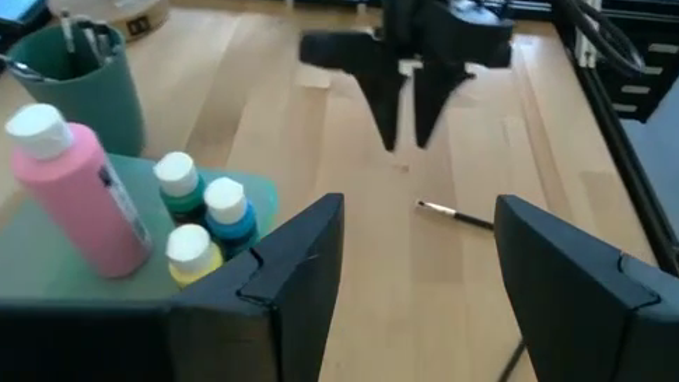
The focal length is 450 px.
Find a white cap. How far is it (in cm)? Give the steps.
Position in the image: (38, 129)
Edges: (21, 109), (60, 153)
Apparent span = √((60 - 21)² + (153 - 109)²) = 59 px
Actual span ≈ 3.4 cm
Depth = focal length · actual span / apparent span = 450 · 3.4 / 59 = 25.9 cm
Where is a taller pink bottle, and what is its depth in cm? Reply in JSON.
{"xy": [62, 170], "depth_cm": 27.8}
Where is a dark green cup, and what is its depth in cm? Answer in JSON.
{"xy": [87, 88], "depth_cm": 36.5}
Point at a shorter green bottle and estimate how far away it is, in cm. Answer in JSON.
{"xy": [181, 181], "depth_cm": 32.8}
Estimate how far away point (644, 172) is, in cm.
50.0
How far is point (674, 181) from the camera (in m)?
1.65
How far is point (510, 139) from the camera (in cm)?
52.2
